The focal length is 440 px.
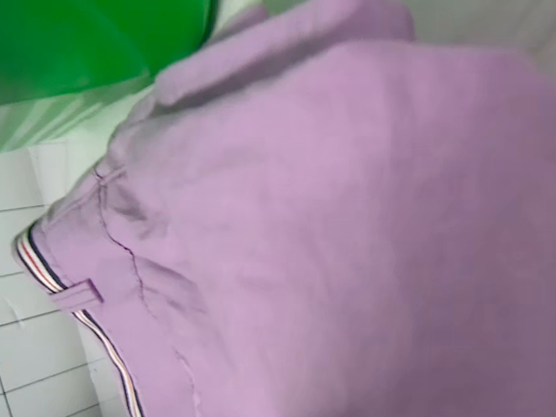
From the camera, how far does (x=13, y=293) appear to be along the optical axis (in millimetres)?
692

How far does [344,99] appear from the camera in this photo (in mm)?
69

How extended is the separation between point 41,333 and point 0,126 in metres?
0.591

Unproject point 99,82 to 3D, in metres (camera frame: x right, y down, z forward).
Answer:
(-0.050, -0.034, 0.157)

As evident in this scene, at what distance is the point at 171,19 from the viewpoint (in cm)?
15.2

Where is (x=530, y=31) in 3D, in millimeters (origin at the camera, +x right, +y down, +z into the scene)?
(41, -27, 66)

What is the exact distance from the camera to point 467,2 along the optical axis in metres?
0.075

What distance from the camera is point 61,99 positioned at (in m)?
0.166

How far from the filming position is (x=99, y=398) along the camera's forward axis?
716mm

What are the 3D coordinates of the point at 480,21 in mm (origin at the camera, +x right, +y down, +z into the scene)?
(35, -30, 73)

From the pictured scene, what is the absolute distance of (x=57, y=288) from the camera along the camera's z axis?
270 mm

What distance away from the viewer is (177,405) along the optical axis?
208 mm

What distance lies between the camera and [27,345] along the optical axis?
698 millimetres
